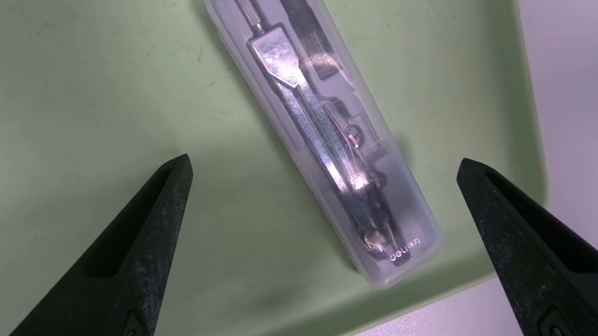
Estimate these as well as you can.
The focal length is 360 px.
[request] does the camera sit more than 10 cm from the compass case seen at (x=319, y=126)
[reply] Yes.
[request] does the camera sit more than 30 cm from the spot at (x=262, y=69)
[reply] No.
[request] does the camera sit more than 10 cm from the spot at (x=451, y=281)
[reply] Yes.
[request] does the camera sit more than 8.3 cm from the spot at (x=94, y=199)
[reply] Yes.
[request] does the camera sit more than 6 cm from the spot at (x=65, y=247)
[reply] Yes.
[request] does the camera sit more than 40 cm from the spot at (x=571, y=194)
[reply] No.
